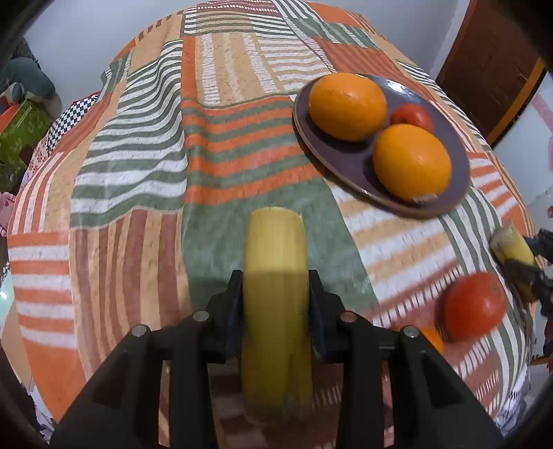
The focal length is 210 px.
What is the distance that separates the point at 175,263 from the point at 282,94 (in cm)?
19.2

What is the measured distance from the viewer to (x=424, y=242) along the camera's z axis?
129 mm

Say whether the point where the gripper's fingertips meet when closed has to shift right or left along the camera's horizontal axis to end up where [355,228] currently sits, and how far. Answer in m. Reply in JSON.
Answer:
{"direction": "right", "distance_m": 0.053}

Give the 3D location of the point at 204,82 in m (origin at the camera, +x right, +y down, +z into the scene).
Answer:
(-0.084, -0.163, 0.197)

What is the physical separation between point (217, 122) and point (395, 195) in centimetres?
16.5

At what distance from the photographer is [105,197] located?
13.4 cm

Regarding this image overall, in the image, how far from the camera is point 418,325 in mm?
102

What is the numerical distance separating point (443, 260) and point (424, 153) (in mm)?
80

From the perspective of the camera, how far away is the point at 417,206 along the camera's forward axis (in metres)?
0.134

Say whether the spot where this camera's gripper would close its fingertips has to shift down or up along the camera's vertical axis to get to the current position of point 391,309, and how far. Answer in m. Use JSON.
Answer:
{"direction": "down", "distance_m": 0.018}

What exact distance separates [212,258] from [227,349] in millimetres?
68

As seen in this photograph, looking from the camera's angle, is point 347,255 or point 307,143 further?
point 307,143

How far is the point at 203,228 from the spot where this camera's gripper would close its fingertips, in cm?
5.7

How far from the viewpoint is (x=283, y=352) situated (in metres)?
0.083

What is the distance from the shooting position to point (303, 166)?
158mm

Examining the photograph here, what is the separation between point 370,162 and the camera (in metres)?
0.158

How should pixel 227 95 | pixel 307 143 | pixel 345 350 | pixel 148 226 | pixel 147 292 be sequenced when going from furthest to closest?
pixel 227 95, pixel 307 143, pixel 148 226, pixel 147 292, pixel 345 350

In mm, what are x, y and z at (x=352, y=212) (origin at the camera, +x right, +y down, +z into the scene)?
(52, -7, 140)

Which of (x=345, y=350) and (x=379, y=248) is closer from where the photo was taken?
(x=345, y=350)

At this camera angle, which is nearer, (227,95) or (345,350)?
(345,350)

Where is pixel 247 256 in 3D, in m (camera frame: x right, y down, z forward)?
(-0.015, 0.016, 0.104)

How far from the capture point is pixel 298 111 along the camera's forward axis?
170mm

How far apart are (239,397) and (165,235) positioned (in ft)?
0.360

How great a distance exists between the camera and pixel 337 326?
7.4cm

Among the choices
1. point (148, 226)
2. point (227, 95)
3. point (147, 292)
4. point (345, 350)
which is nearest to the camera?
point (345, 350)

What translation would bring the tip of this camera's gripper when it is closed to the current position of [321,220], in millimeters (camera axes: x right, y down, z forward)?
(30, -37, 8)

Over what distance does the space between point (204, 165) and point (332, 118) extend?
4.06 inches
